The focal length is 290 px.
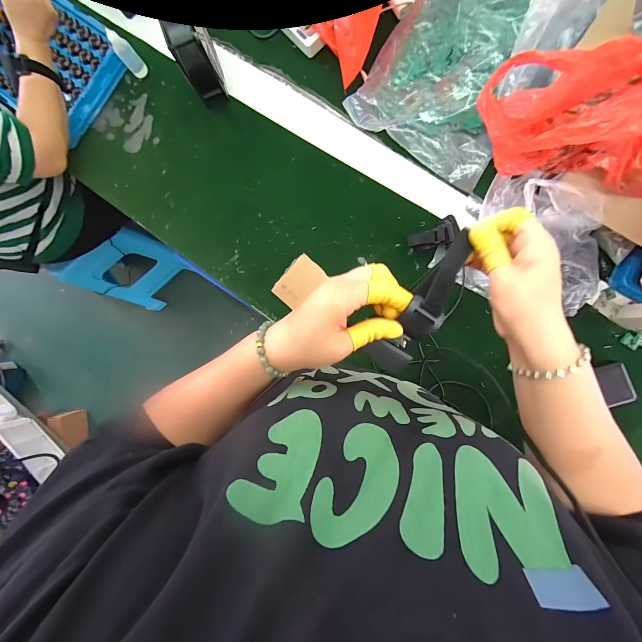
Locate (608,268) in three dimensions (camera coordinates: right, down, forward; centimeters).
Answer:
(53.1, -9.8, 53.4)

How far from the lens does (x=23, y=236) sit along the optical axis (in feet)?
2.491

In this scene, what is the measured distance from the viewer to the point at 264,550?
0.147 m

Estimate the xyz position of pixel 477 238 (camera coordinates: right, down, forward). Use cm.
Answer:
(14.0, -7.5, 26.0)

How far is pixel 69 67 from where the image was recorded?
68.6cm

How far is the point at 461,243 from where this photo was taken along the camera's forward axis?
263 millimetres

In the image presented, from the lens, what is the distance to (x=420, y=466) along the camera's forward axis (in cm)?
20.4

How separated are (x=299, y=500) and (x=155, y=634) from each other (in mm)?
79

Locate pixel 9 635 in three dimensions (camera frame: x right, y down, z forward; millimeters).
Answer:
(-125, 127, 116)

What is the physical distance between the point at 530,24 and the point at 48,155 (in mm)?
947

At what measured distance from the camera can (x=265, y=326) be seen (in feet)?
0.880

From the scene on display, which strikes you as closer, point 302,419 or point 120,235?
point 302,419

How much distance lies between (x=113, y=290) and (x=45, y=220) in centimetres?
44.5

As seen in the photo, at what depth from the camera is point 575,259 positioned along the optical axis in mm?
493

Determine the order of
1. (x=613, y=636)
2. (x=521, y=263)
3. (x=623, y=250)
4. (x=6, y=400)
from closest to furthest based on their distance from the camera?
(x=613, y=636), (x=521, y=263), (x=623, y=250), (x=6, y=400)

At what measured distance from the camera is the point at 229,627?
0.124m

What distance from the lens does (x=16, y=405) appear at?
123.2 centimetres

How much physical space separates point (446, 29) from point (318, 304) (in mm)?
688

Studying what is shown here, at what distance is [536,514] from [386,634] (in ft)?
0.401

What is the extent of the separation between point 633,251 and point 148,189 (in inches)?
37.84

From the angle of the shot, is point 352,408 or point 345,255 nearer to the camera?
point 352,408

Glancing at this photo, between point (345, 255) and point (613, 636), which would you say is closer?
point (613, 636)

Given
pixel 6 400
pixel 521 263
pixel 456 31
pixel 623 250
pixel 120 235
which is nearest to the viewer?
pixel 521 263
